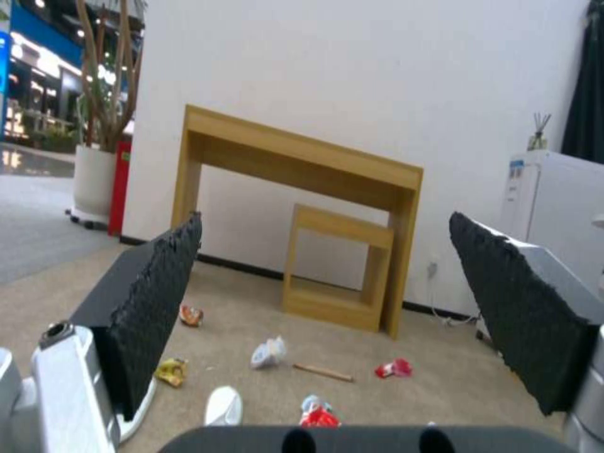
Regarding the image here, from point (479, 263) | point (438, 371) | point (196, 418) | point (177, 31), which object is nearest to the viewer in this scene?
point (479, 263)

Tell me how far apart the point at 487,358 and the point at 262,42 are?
2142mm

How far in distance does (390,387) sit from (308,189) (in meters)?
1.075

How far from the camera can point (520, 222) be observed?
1.865 m

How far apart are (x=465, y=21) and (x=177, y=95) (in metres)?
2.176

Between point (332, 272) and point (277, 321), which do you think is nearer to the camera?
point (277, 321)

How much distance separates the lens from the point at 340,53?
221.7 centimetres

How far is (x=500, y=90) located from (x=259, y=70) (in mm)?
1850

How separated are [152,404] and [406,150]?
6.760ft

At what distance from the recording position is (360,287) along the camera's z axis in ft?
7.535

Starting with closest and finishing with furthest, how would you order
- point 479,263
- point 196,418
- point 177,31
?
1. point 479,263
2. point 196,418
3. point 177,31

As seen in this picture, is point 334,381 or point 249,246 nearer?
point 334,381

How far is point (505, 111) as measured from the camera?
233.9cm

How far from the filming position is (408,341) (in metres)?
1.738

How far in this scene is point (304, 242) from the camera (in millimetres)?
2261

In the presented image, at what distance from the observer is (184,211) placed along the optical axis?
1693mm

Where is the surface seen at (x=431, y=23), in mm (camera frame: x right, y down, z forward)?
(967, -1140, 2253)

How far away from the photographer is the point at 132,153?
214.4 cm

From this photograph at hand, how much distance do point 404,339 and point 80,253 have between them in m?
1.961

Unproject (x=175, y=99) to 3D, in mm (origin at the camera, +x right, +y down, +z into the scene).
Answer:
(-902, -675, 2147)

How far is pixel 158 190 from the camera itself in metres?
2.168

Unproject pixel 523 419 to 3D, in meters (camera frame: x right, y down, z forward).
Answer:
(0.914, 0.597, 1.238)

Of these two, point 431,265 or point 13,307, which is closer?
point 13,307
